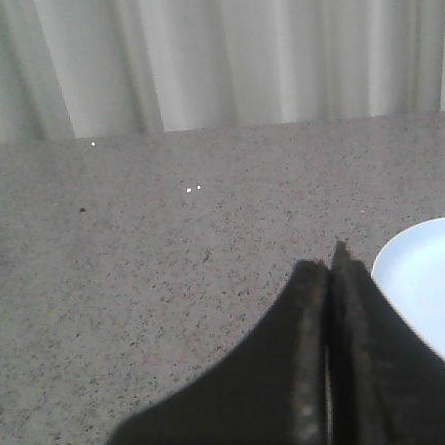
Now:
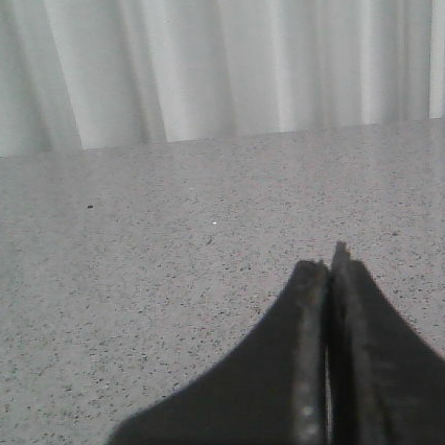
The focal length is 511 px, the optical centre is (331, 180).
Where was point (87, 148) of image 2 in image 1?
[80, 138]
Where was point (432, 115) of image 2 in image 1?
[444, 107]
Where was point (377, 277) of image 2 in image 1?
hidden
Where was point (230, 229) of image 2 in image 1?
[229, 243]
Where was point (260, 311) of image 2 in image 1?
hidden
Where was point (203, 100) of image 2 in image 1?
[201, 89]
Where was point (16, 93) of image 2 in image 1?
[4, 78]
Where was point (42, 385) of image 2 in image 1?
[28, 434]
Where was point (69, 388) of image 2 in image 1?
[56, 438]
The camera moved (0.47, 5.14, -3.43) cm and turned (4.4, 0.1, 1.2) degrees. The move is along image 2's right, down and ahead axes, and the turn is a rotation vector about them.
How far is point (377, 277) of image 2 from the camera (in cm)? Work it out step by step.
Match in image 1: hidden, so can't triangulate
Depth by eye ≈ 42.9 cm
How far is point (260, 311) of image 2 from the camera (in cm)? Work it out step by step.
Match in image 1: hidden, so can't triangulate
Depth by eye ≈ 39.9 cm
